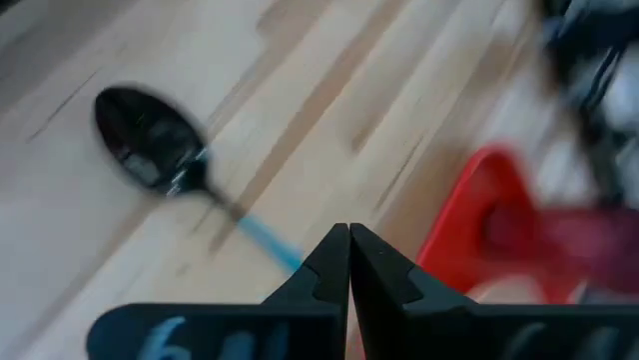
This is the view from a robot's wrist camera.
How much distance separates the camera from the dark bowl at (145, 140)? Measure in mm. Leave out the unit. 142
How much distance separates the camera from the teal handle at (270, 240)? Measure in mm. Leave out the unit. 209
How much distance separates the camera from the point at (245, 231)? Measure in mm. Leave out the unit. 199
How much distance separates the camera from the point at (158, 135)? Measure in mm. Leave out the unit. 146
